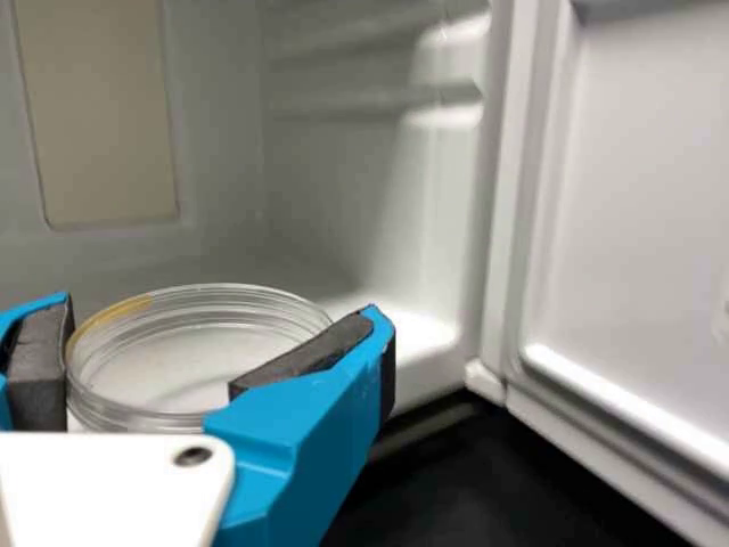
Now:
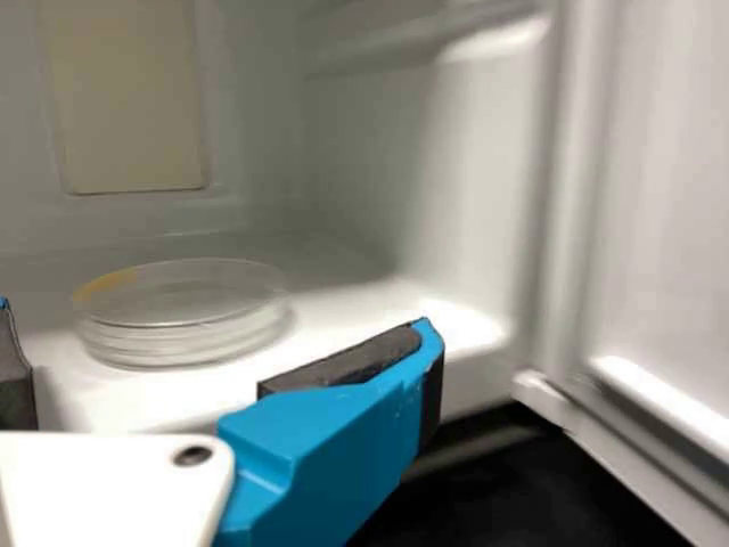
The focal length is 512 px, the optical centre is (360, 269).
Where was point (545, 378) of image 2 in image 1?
[488, 367]
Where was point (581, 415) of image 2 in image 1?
[515, 392]
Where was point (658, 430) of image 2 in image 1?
[571, 397]
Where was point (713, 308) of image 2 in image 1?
[604, 311]
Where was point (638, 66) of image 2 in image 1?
[551, 147]
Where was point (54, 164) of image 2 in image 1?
[35, 195]
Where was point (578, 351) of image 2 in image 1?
[514, 344]
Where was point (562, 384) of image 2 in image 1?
[500, 370]
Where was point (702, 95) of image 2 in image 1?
[593, 171]
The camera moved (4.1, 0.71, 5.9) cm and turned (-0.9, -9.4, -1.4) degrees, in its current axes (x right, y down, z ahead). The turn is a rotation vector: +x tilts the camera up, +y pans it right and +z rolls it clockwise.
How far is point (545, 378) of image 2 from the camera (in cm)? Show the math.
Same point in image 1: (488, 367)
Lens distortion: small
With the camera's turn undone = (488, 367) rotated by (0.9, 9.4, 1.4) degrees = (579, 368)
Disparity in x = 579 - 545 = 34 px
Pixels from centre = 579 - 360 = 219 px
Depth = (focal length × move right - pixels from centre × move ahead) / disparity = (512 × 4.1 - 219 × 5.9) / 34 = (2099.2 - 1292.1) / 34 = 807.1 / 34 = 23.7 cm
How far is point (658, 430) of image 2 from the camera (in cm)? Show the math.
Same point in image 1: (571, 397)
Lens distortion: small
With the camera's turn undone = (571, 397) rotated by (0.9, 9.4, 1.4) degrees = (673, 406)
Disparity in y = 406 - 430 = -24 px
Pixels from centre = 406 - 269 = 137 px
Depth = (focal length × move down - pixels from centre × move ahead) / disparity = (512 × 0.71 - 137 × 5.9) / (-24) = (363.52 - 808.3) / (-24) = -444.78 / (-24) = 18.5 cm
